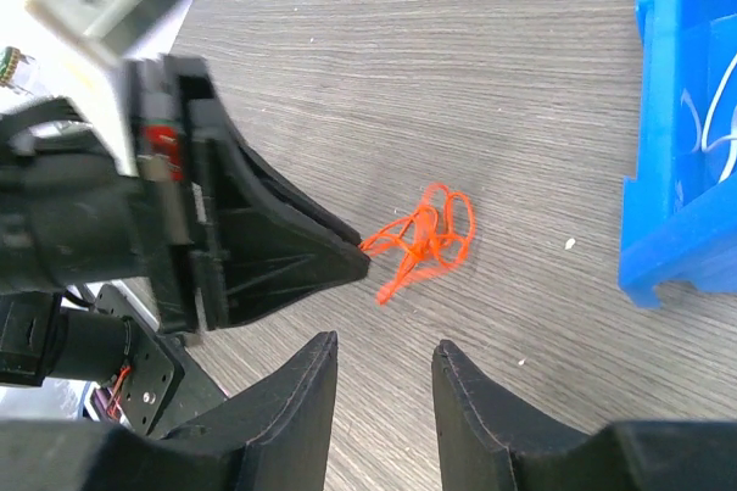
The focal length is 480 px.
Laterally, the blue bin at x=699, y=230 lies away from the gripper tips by 0.08 meters right.
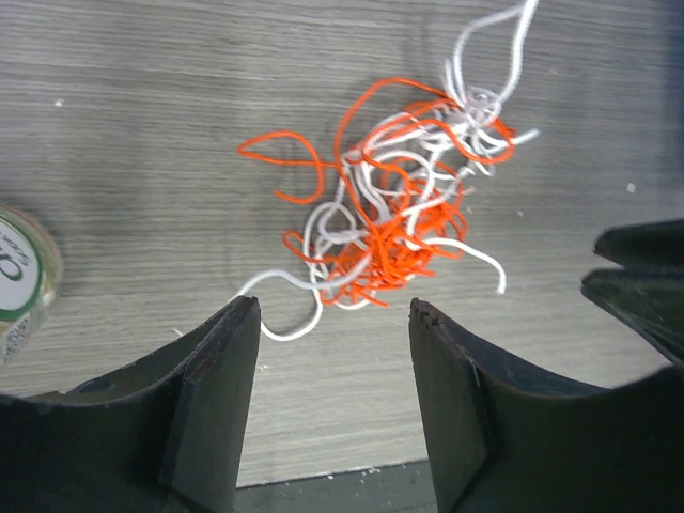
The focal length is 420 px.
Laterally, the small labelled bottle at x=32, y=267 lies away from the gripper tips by 0.11 meters left.
